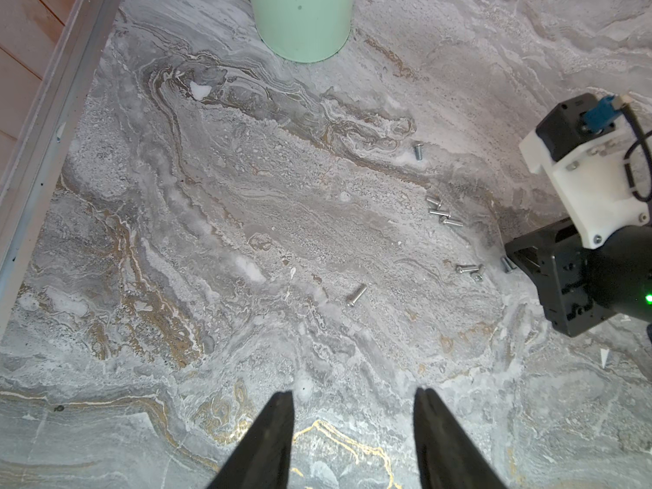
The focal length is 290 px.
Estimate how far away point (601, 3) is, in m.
0.368
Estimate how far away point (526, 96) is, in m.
0.335
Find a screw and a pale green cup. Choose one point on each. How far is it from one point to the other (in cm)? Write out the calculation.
Screw: pixel (353, 298), depth: about 27.3 cm
Pale green cup: pixel (301, 0), depth: about 24.7 cm
Difference across the image: about 24.6 cm
Depth difference = 27.3 - 24.7 = 2.6 cm
Straight-line distance = sqrt(difference across the image^2 + depth difference^2) = sqrt(24.6^2 + 2.6^2) = 24.7 cm
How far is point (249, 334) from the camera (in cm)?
26.5
